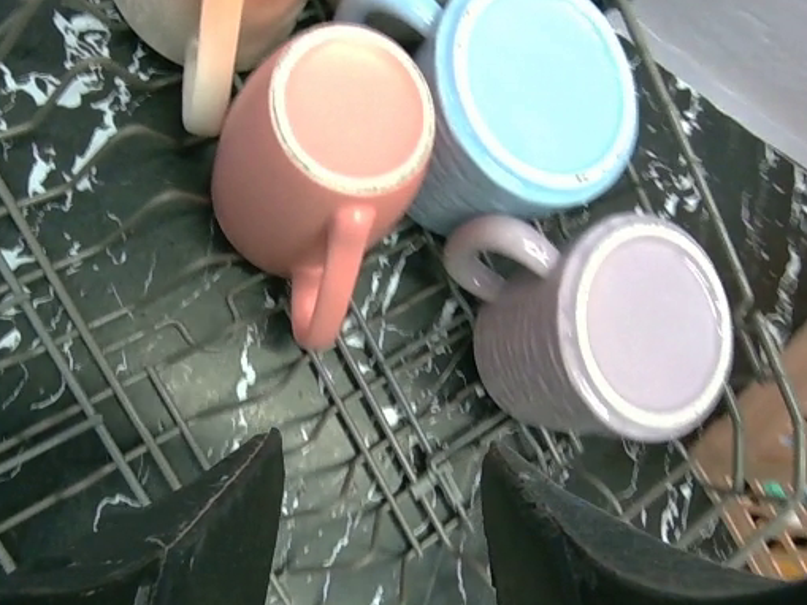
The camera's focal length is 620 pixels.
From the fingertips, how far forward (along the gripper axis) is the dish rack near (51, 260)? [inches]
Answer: 5.0 inches
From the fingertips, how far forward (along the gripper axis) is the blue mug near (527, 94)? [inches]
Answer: 6.7 inches
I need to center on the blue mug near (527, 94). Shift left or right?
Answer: right
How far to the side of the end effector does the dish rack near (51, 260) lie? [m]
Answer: left 0.145 metres
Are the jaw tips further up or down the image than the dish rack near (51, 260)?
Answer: down
